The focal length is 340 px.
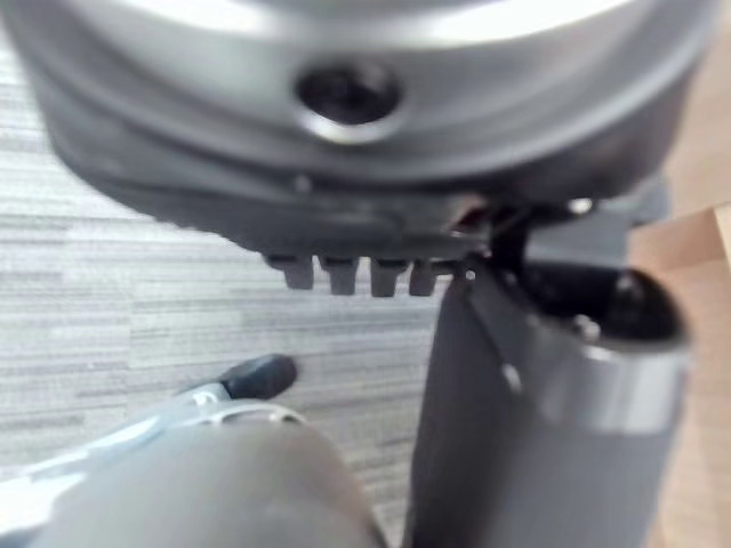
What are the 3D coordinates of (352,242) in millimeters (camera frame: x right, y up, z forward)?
(-6, 10, 70)

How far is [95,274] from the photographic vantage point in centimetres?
50.8

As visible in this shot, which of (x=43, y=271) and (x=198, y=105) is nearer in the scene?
(x=198, y=105)

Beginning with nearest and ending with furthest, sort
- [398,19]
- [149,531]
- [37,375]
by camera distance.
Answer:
[398,19] → [149,531] → [37,375]

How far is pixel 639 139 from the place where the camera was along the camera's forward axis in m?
0.048

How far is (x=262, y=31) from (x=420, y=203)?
0.030 m

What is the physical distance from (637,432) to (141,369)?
2.048 feet

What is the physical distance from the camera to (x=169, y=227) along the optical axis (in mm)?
551

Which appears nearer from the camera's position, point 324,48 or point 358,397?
point 324,48

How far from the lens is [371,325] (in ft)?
2.128

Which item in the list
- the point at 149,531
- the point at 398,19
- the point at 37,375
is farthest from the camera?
the point at 37,375

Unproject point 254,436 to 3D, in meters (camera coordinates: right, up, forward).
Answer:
(-0.054, -0.061, 0.145)

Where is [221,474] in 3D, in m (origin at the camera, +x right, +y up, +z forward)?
(-0.053, -0.060, 0.114)

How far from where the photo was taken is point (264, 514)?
0.099 metres

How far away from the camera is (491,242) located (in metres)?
0.063

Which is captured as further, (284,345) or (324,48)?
(284,345)

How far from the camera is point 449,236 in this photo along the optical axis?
0.211 feet

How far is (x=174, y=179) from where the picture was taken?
0.051 metres

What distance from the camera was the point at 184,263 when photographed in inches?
21.66

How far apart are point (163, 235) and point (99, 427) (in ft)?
0.976

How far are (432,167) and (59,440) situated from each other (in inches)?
26.01

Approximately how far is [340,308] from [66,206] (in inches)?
17.50

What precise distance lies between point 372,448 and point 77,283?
0.540 metres
